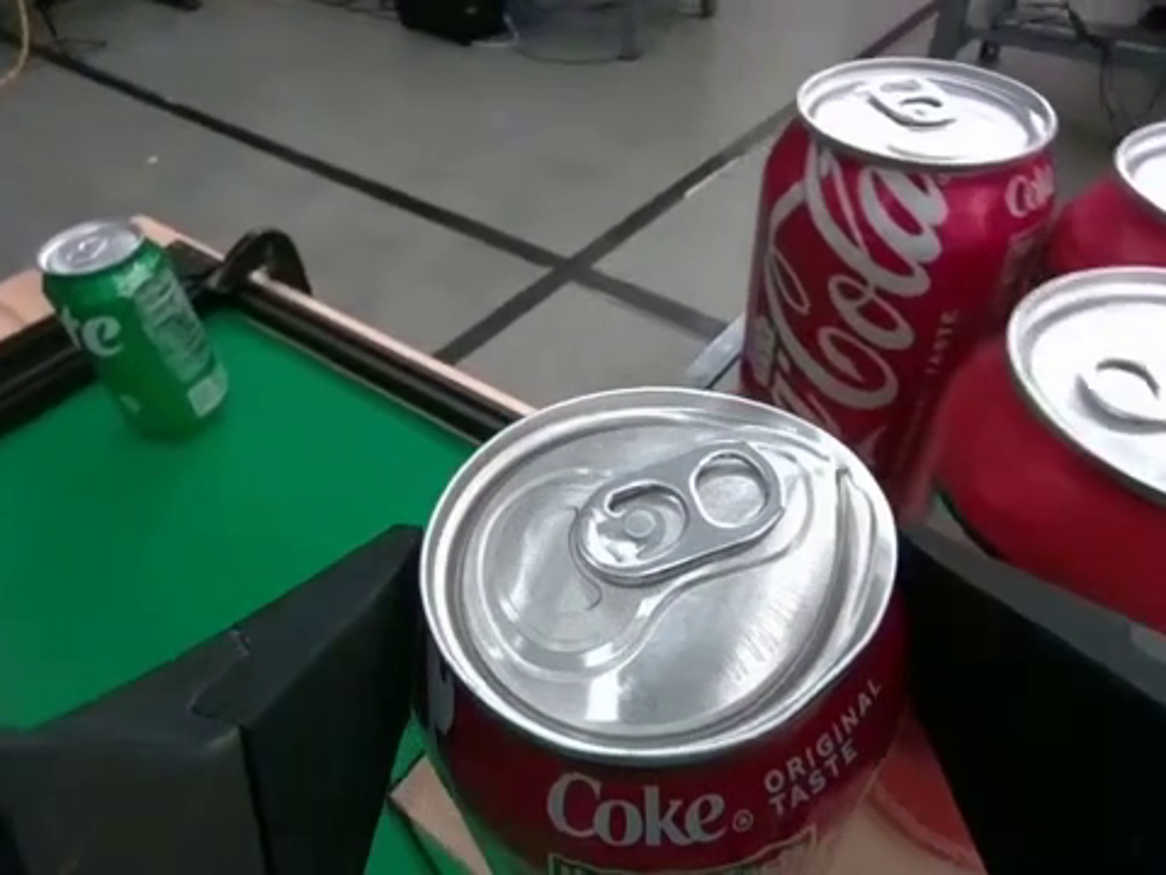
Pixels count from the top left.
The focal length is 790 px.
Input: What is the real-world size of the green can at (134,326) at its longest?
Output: about 12.9 cm
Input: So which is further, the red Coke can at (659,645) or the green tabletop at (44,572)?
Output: the green tabletop
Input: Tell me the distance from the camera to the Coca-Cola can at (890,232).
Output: about 16.3 cm
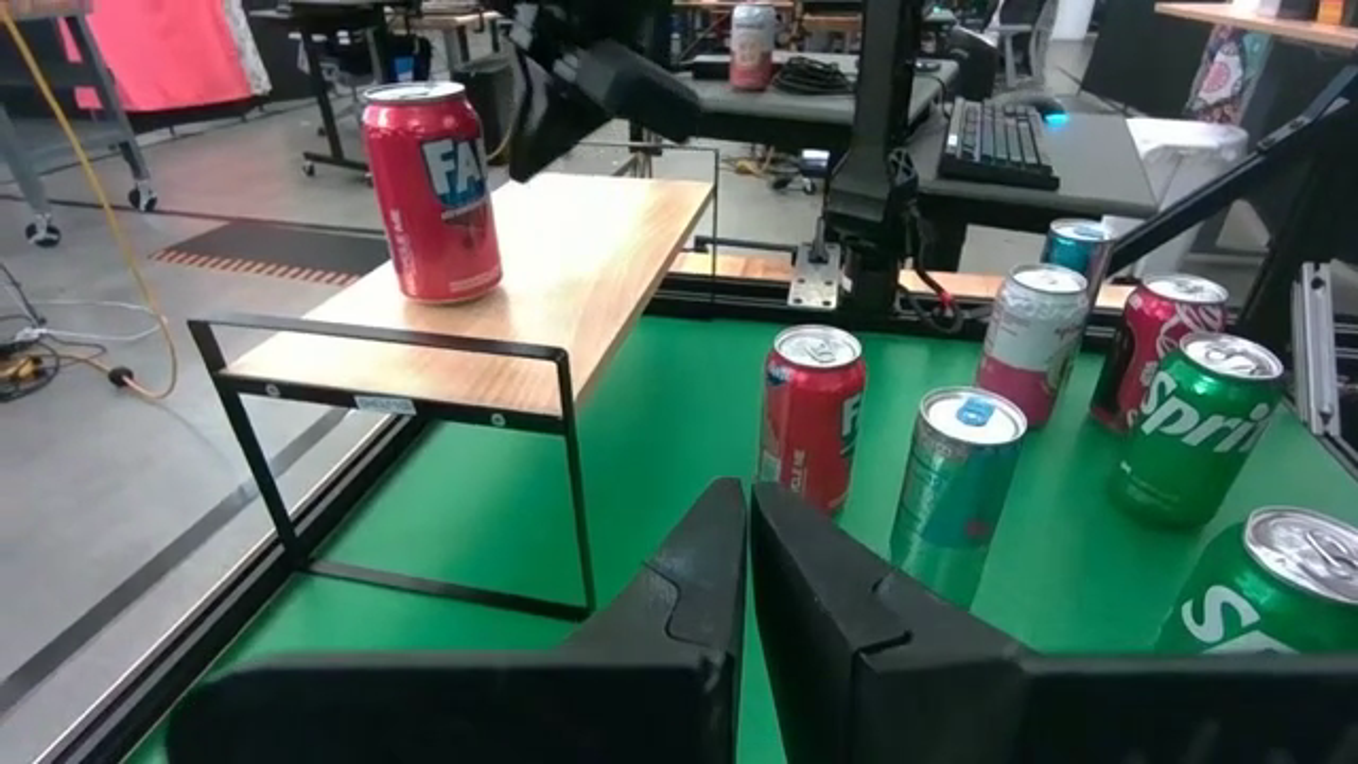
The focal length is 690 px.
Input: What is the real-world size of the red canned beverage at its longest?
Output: about 12.4 cm
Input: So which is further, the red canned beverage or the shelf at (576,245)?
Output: the shelf
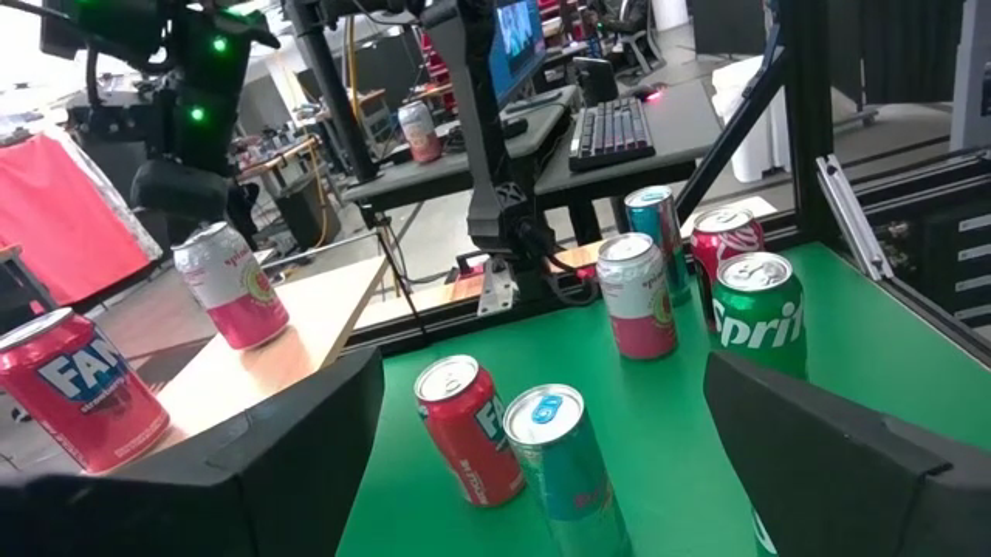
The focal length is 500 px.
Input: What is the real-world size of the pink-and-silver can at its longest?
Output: about 12.5 cm
